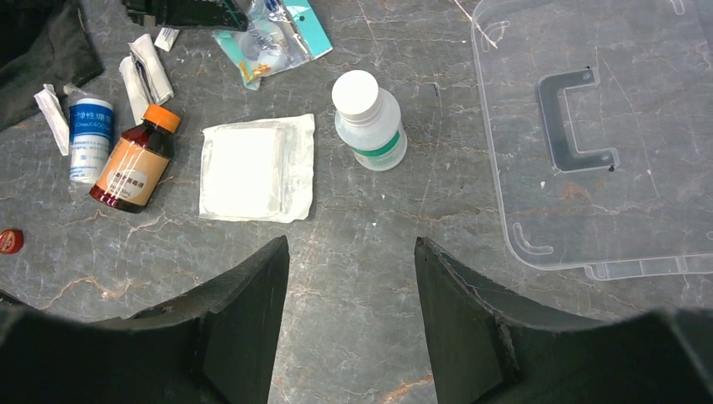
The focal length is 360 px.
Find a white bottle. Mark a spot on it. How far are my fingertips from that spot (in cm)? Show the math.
Where the fingertips would meet: pixel (350, 244), depth ≈ 15.0 cm
White bottle: pixel (367, 117), depth ≈ 22.0 cm
Ahead = object depth - fingertip depth = 22.0 - 15.0 = 7.0 cm
Right of the fingertips ≈ 1.0 cm
Down from the fingertips ≈ -6.9 cm
Total distance = sqrt(ahead^2 + right^2 + down^2) = sqrt(7.0^2 + 1.0^2 + (-6.9)^2) = 9.9 cm
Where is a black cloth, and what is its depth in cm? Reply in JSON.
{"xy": [48, 55], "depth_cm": 40.8}
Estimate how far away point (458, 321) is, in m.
0.086
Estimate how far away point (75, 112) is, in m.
0.353
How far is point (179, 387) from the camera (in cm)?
6.1
